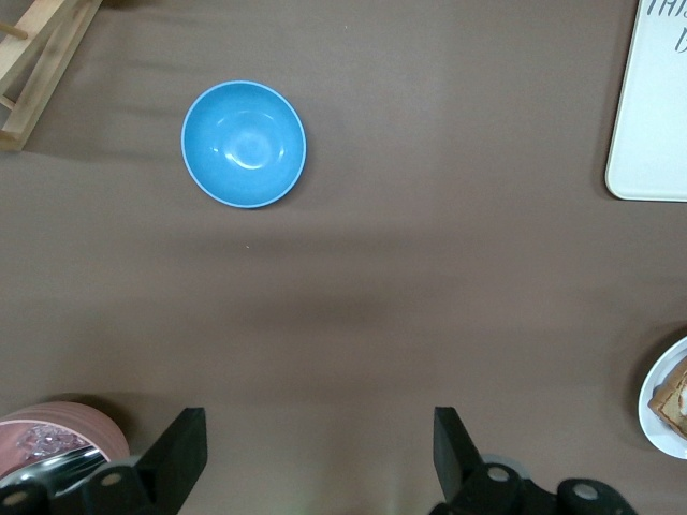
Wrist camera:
which farther the round white plate at (659,433) vs the blue bowl at (242,133) = the round white plate
depth reading for the slice at (669,402) = 23 in
breadth of the blue bowl at (242,133) = 5 in
